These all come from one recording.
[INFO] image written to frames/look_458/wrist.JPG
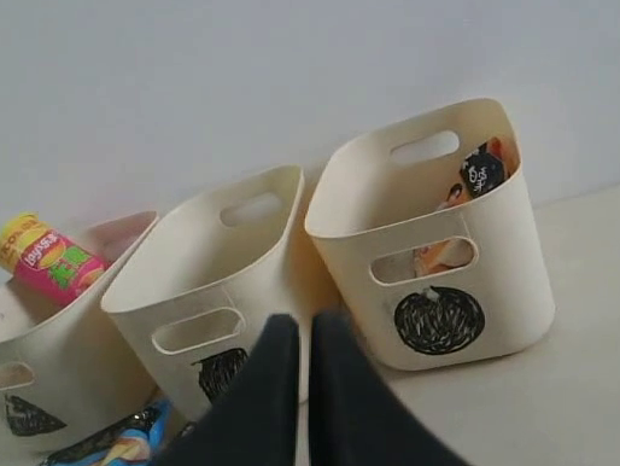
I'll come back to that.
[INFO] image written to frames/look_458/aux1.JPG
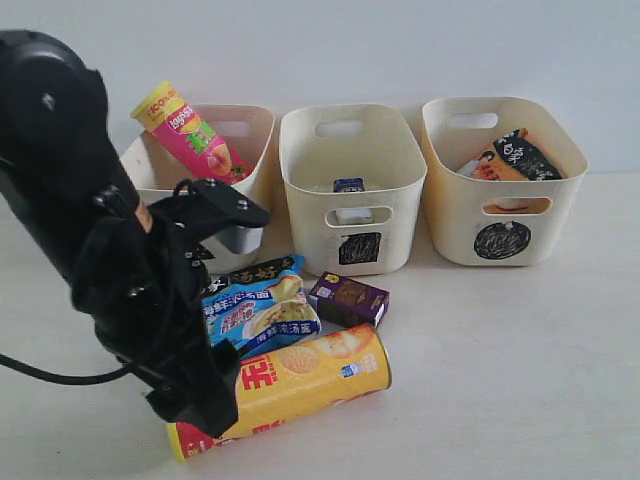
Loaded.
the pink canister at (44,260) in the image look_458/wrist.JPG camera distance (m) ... 0.658
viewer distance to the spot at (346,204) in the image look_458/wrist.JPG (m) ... 0.617
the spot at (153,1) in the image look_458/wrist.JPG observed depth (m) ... 0.606
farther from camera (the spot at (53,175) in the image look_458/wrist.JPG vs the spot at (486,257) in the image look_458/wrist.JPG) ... spot at (53,175) in the image look_458/wrist.JPG
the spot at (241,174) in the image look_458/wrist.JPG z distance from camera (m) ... 0.693
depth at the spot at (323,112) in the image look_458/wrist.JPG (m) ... 0.641
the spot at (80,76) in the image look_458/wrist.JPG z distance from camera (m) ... 0.661
